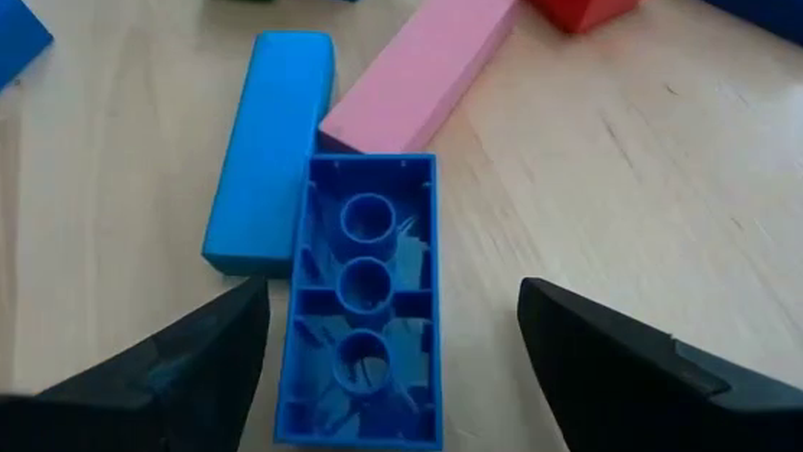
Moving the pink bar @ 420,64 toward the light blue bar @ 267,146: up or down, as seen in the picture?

down

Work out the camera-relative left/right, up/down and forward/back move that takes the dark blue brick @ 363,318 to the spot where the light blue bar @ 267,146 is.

left by 2.5 centimetres, up by 4.0 centimetres and forward by 2.8 centimetres

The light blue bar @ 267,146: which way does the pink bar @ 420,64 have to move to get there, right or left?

left

